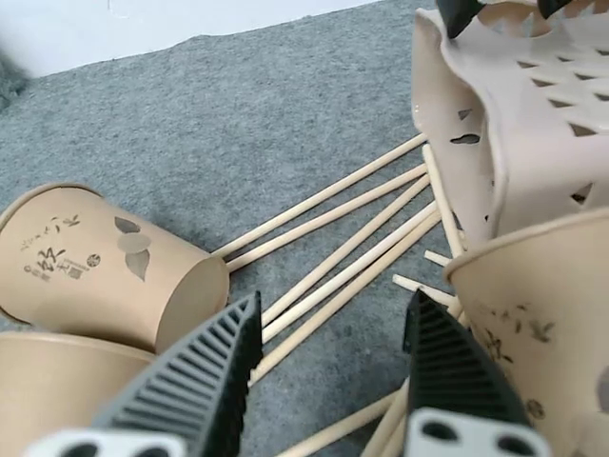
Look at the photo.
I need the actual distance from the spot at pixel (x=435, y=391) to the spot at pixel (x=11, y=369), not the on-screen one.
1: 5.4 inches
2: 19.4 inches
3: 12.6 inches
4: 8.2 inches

1

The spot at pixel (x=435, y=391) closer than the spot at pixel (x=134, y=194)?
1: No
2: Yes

2

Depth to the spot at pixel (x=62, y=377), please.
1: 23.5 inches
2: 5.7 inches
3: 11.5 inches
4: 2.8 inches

2

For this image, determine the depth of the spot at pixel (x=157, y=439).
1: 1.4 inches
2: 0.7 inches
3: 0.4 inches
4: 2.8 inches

4

